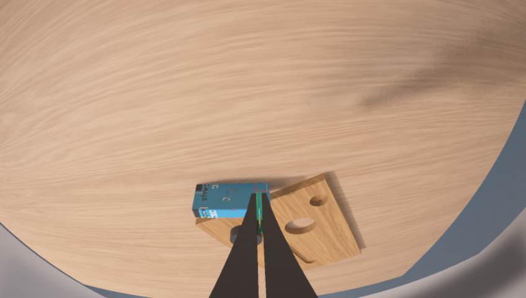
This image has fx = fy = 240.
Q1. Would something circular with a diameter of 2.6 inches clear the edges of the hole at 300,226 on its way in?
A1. no

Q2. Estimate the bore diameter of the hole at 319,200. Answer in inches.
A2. 0.8 inches

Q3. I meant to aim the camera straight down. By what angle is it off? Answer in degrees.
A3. 41 degrees

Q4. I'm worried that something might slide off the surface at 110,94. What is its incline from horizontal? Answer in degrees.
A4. 0 degrees

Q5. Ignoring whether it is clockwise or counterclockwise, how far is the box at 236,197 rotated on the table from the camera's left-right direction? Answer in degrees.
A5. 1 degree

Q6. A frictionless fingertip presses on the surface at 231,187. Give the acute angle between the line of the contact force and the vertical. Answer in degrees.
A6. 90 degrees

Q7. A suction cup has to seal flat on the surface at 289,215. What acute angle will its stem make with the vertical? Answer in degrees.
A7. 0 degrees

